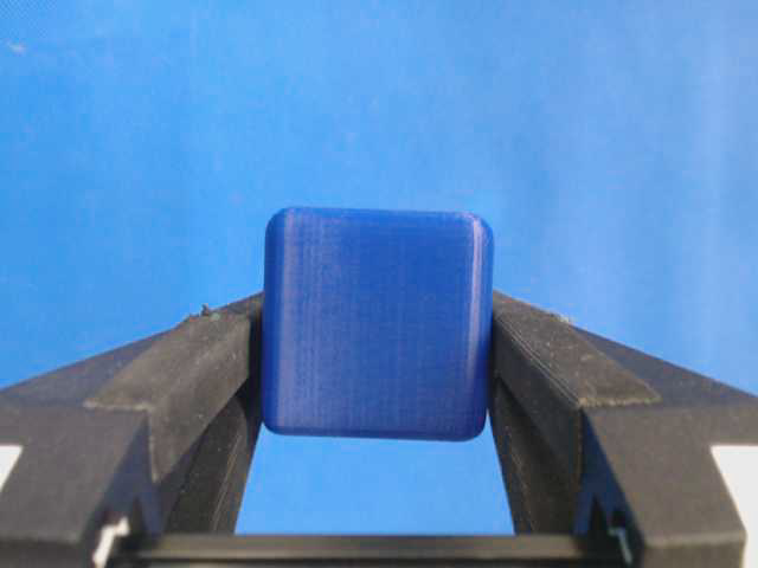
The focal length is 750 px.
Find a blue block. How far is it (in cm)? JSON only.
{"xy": [377, 304], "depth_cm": 13.0}
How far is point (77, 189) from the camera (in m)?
0.273
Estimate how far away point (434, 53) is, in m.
0.277
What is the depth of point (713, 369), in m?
0.282
